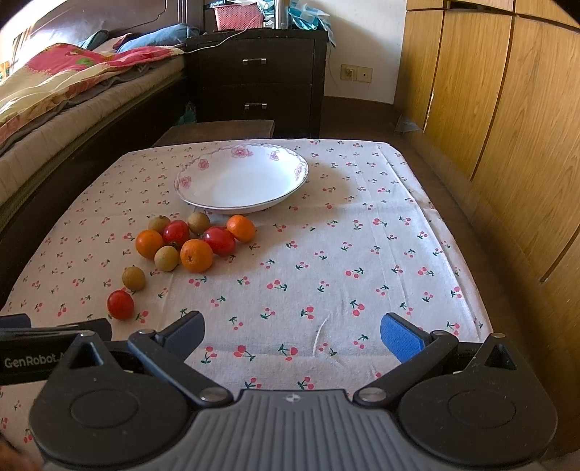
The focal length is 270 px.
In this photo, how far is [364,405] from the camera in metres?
0.06

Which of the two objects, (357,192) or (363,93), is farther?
(363,93)

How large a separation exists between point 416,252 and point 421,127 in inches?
38.69

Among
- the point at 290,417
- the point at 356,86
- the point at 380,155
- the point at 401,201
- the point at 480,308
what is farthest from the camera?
the point at 356,86

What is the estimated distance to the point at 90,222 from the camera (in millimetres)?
318

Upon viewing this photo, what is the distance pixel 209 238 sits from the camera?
0.27 m

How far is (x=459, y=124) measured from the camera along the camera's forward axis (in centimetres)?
71.3

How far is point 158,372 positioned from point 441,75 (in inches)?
45.26

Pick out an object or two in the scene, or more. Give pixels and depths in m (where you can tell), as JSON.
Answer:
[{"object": "wooden wardrobe", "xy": [507, 120], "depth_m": 0.485}, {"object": "white floral bowl", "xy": [203, 174], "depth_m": 0.381}, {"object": "bed", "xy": [72, 105]}]

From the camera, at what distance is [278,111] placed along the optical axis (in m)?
0.98

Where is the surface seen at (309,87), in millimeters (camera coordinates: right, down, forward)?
(67, -640, 912)

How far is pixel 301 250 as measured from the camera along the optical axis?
29.2cm

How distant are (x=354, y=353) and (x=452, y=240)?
0.657 ft

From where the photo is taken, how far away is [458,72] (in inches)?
25.34

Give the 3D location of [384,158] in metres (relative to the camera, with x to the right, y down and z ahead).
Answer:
(0.167, -0.171, 0.448)

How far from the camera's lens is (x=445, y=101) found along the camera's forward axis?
2.521 ft

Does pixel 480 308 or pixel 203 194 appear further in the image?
pixel 203 194

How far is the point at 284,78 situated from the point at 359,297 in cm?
95.4
